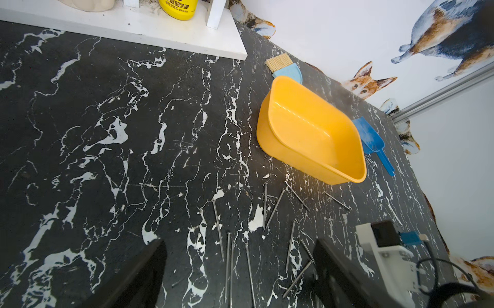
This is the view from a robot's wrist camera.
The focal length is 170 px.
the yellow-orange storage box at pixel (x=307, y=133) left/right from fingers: right: 159 millimetres
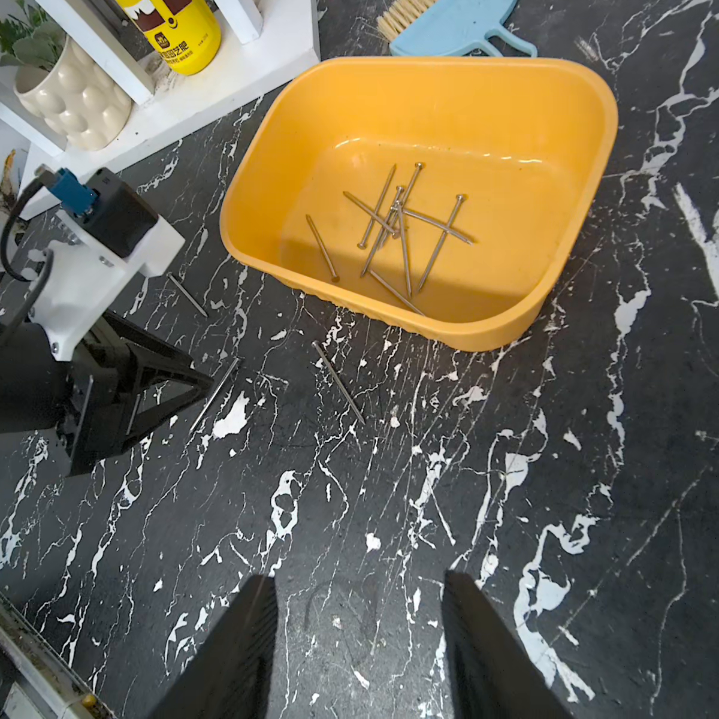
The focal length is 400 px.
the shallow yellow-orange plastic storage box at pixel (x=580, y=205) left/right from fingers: right: 109 millimetres
